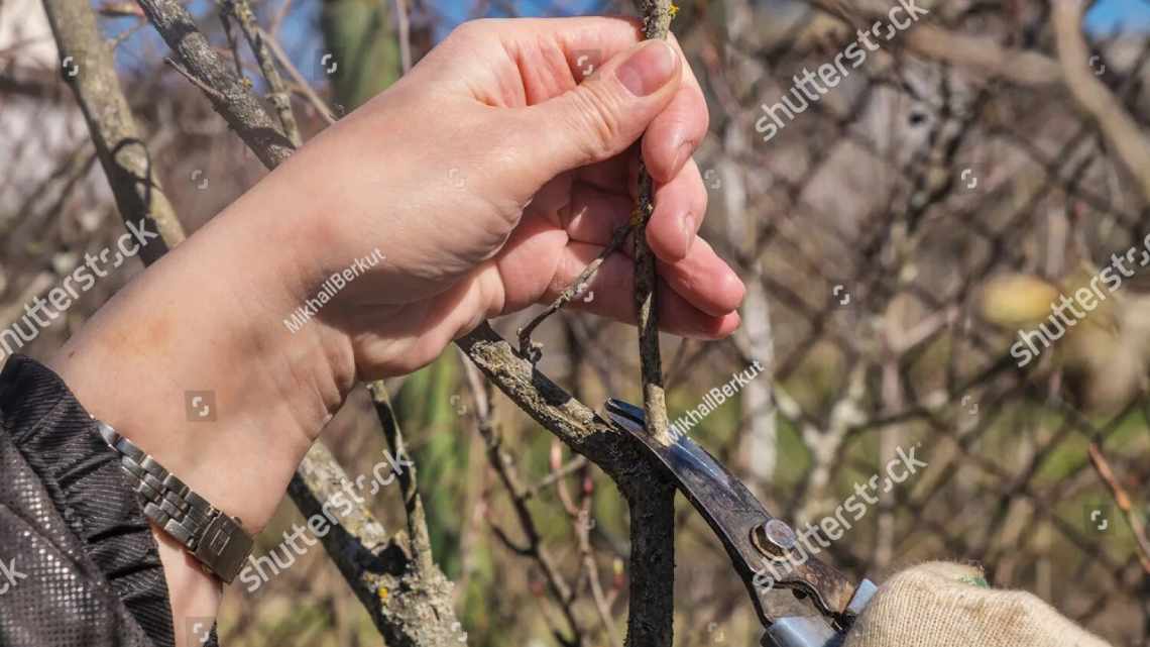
Sanity check: how long is the silver metal wristwatch really? Answer in a sentence. Answer: Lengthwise, the silver metal wristwatch comes in at around 0.063 m.
How far from the camera would you say the silver metal wristwatch is? Answer in a sentence. Answer: Looking through the camera, the silver metal wristwatch is about 0.492 m away.
